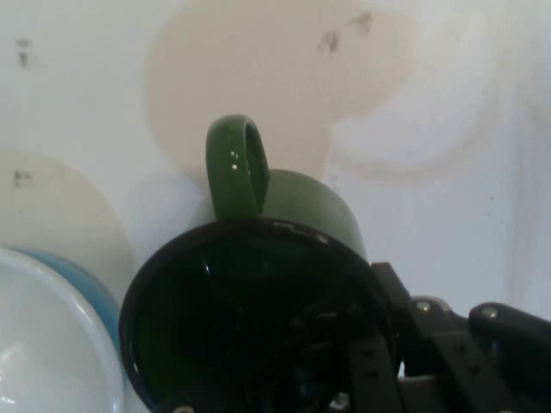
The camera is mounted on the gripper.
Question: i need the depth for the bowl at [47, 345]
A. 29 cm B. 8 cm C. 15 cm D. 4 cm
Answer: A

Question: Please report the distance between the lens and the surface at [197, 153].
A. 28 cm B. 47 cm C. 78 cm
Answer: A

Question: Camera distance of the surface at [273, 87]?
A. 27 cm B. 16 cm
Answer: A

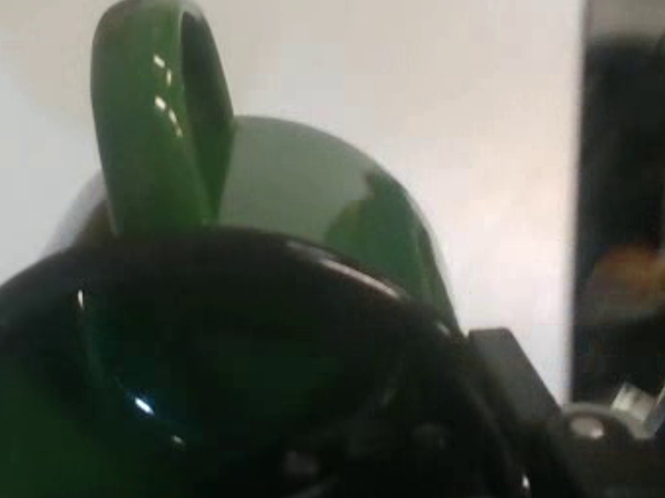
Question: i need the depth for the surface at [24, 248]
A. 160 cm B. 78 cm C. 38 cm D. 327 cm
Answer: C

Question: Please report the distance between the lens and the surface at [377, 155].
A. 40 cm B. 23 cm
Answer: A

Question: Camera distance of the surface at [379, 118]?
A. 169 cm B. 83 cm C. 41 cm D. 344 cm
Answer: C

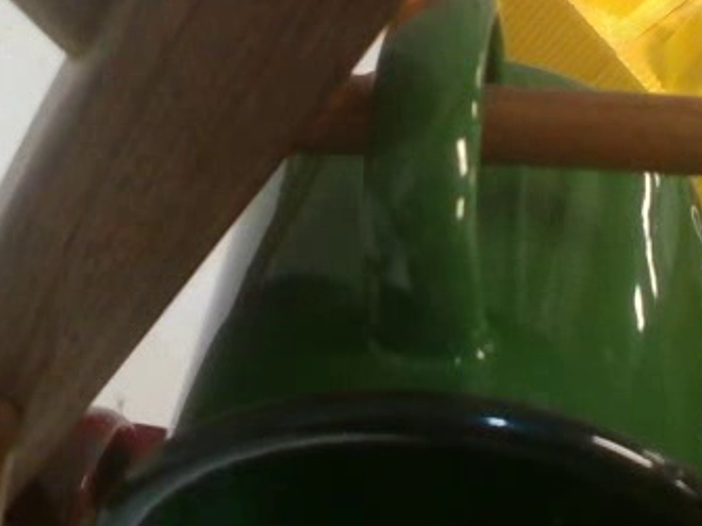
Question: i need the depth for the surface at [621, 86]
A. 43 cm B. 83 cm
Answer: B

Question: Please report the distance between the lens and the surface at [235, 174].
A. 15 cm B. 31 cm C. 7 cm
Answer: A

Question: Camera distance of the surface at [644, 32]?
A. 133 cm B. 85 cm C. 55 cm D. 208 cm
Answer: B

